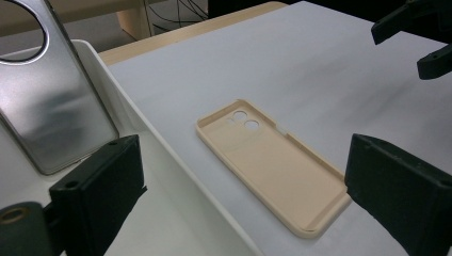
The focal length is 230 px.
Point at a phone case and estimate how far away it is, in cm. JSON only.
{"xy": [295, 182], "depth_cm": 22.9}
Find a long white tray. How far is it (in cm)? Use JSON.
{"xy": [179, 224], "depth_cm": 19.7}
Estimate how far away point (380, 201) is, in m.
0.078
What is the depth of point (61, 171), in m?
0.227
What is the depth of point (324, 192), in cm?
22.3
